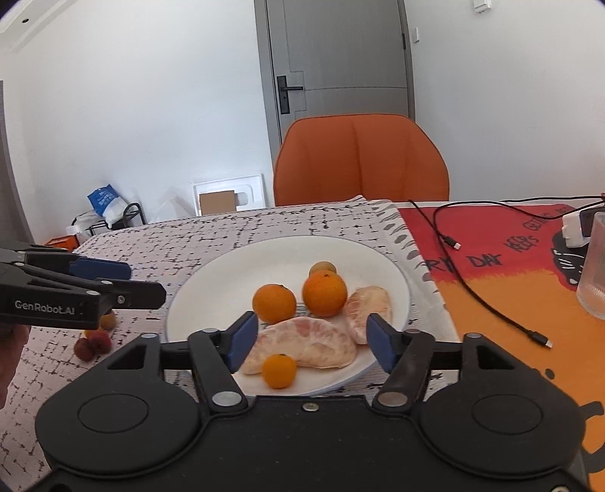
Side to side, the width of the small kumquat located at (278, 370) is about 0.9 in.
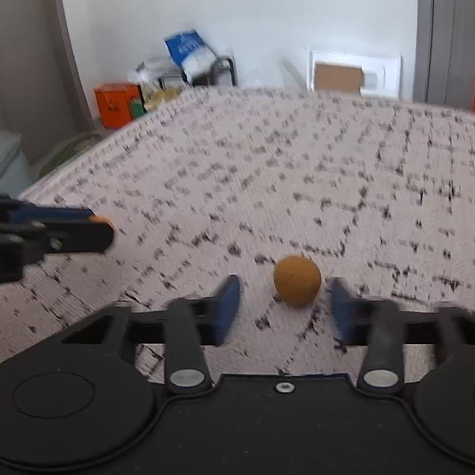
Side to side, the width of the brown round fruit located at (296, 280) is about 1.0 in.
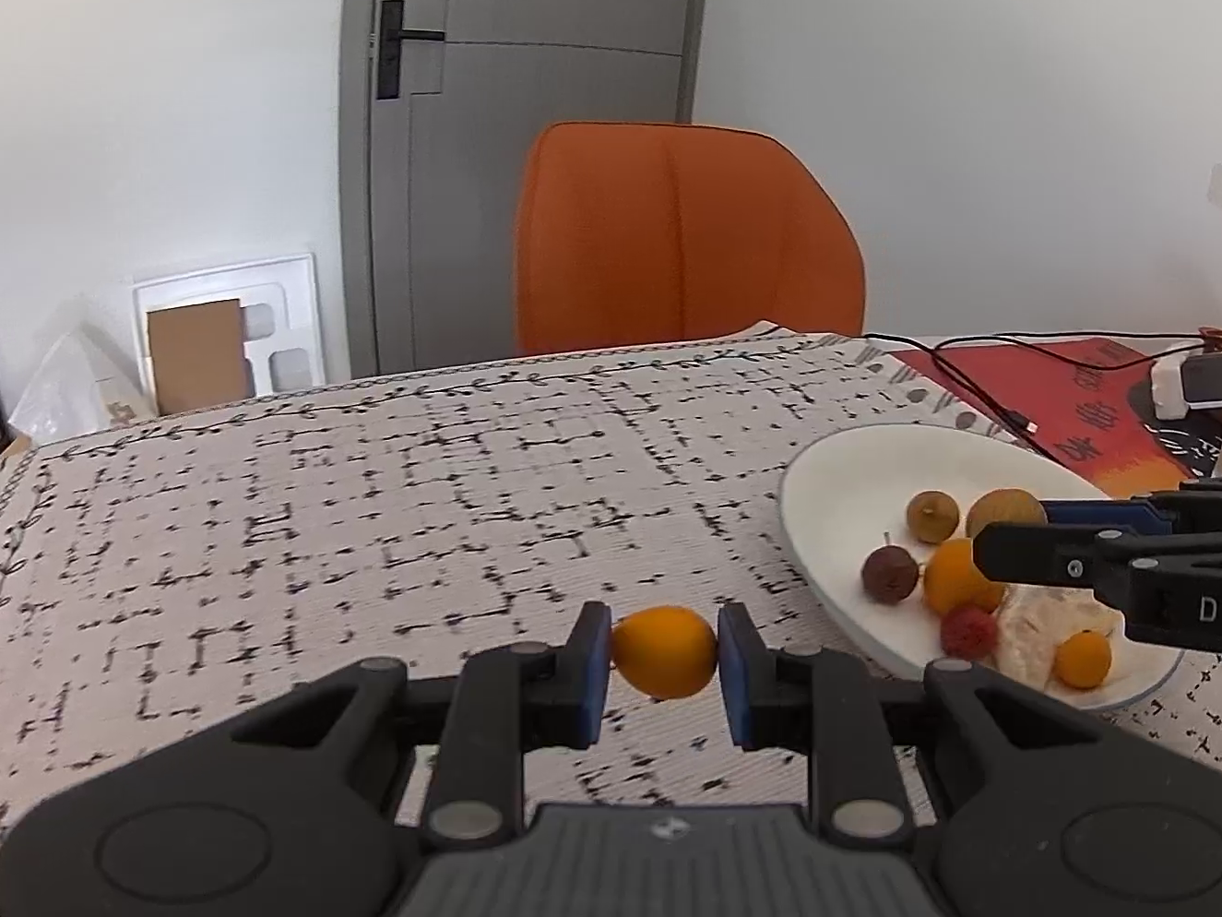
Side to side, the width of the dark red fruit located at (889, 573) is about 1.0 in.
